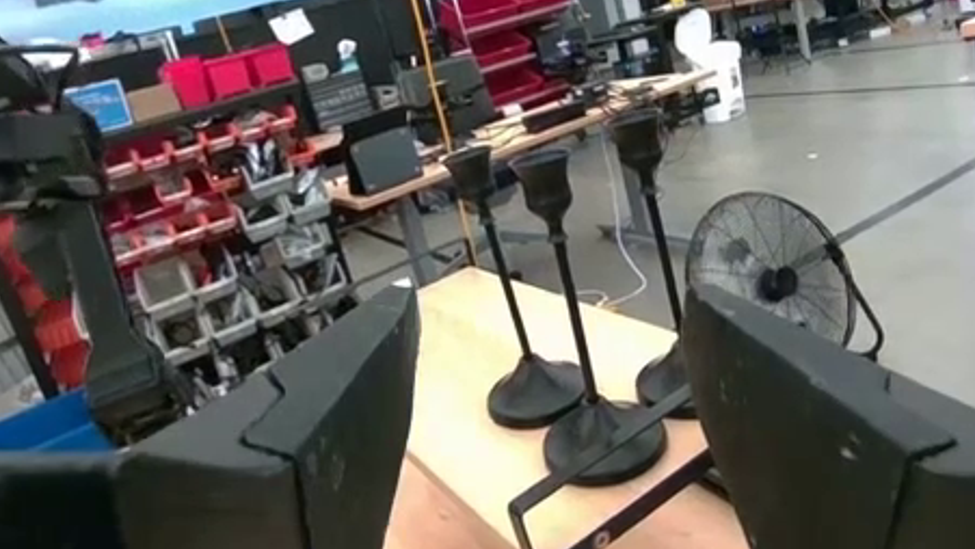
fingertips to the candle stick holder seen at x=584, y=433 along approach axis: 21.8 centimeters
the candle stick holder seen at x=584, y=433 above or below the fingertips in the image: Below
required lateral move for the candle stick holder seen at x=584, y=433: Right
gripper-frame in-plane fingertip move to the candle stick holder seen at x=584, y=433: 4.7 centimeters right, 20.2 centimeters down
